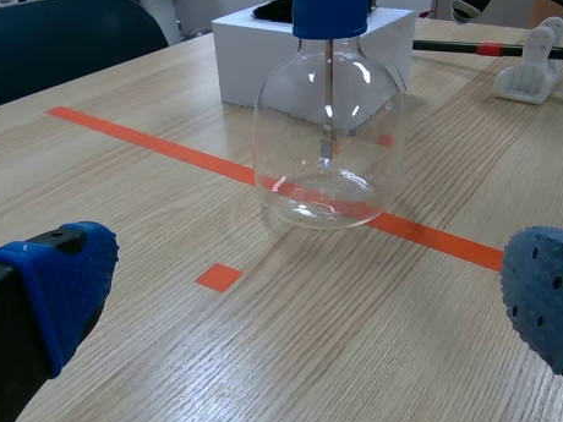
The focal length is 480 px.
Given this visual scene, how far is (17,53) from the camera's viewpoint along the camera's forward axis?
590mm

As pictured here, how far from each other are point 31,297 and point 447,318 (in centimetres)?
20.3

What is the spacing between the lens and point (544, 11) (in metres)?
1.182

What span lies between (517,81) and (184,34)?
2.349m

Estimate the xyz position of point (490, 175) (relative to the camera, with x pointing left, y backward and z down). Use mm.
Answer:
(-153, -361, -25)

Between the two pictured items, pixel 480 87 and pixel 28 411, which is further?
pixel 480 87

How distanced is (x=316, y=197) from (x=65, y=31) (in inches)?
20.31

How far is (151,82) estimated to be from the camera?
0.568 meters

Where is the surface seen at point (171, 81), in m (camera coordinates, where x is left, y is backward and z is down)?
(0.128, -0.570, -0.150)

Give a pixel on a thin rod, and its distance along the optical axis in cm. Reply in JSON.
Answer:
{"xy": [328, 107], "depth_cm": 26.8}

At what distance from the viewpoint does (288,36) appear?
42.4 centimetres

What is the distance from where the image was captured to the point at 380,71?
27.8 centimetres

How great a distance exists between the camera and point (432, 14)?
270.3 cm

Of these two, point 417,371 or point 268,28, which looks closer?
point 417,371

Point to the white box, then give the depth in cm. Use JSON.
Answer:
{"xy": [245, 51], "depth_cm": 45.8}

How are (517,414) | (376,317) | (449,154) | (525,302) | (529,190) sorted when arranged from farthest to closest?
(449,154)
(529,190)
(376,317)
(517,414)
(525,302)

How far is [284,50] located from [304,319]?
275 millimetres

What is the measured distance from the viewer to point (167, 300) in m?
0.254

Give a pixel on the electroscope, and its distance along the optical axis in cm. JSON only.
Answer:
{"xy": [331, 132], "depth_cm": 26.9}

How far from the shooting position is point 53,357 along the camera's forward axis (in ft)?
0.300
